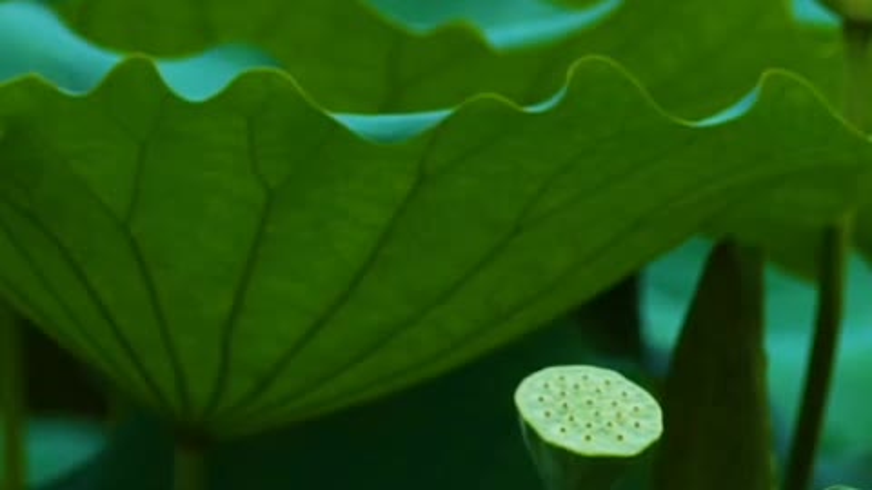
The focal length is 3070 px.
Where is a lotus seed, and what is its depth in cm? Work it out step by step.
Location: (587, 411)
Opposite edges: (515, 394), (662, 427)
Size in pixels = sqrt((662 - 515)^2 + (427 - 394)^2) = 151 px
Real size: about 8.0 cm
Distance = focal length * real size / size in pixels = 3070 * 8.0 / 151 = 162.6 cm
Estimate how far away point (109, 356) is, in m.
2.037
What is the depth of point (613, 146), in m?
1.892
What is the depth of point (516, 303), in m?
2.035
